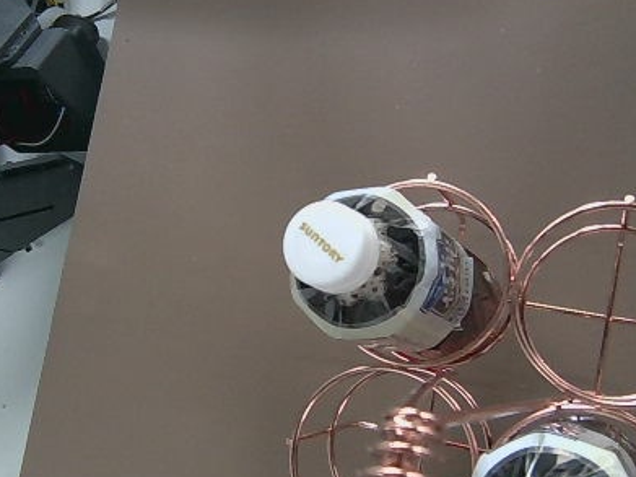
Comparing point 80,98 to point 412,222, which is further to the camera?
point 80,98

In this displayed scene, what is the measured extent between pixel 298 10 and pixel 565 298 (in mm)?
273

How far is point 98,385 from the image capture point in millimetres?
536

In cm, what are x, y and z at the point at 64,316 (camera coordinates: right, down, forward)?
(-18.5, 5.7, 54.8)

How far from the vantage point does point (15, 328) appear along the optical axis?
662 mm

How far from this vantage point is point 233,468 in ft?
1.68

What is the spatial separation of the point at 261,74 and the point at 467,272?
257 millimetres

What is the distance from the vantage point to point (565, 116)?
502 millimetres

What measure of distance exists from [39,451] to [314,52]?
0.35 metres

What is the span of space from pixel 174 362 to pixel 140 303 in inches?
1.94

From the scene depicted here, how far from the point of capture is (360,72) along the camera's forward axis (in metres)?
0.53

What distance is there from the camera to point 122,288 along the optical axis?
54.3 cm

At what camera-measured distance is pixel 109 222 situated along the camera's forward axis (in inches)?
21.71

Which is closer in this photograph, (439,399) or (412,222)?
(412,222)

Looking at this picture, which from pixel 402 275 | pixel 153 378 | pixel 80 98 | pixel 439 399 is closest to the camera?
pixel 402 275

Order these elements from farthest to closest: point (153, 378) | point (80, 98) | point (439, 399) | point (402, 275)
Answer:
point (80, 98) > point (153, 378) > point (439, 399) > point (402, 275)

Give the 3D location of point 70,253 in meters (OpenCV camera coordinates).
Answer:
(-0.182, 0.011, 0.553)

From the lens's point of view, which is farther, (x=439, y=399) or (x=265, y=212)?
(x=265, y=212)

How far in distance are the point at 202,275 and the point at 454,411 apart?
0.20 m

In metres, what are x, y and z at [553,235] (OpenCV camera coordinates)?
(0.153, -0.002, 0.494)

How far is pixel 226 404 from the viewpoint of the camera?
0.52 metres

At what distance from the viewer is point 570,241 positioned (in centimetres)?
49.1

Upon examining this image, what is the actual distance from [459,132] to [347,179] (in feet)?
0.27
